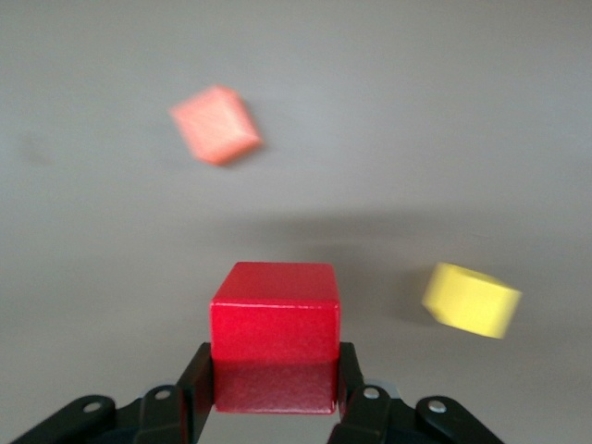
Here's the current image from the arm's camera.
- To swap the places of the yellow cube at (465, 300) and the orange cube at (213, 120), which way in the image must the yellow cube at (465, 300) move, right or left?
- Left
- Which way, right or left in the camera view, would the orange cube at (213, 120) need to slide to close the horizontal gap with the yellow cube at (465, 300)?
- Right
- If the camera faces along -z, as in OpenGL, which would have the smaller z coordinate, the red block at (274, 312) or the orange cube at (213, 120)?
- The orange cube
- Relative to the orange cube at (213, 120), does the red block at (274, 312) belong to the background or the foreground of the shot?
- The foreground
